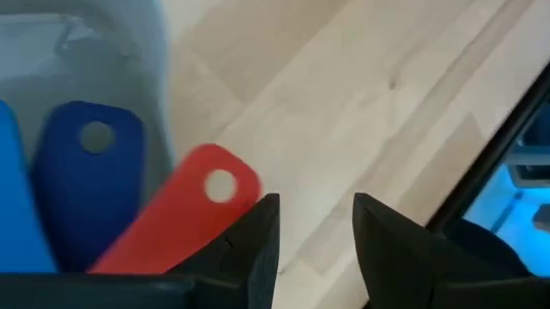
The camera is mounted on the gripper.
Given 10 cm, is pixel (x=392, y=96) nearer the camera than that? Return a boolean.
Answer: False
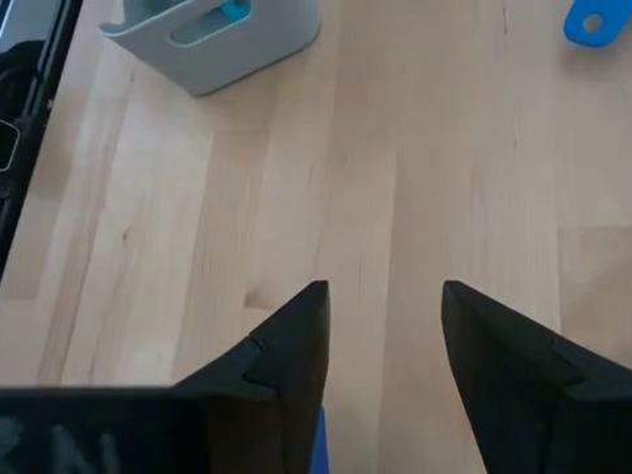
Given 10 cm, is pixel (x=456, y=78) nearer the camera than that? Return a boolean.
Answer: False
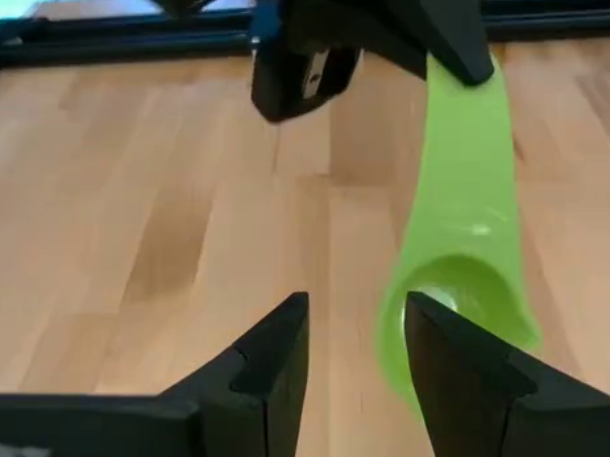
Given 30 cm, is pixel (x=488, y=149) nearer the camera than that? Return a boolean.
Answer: True
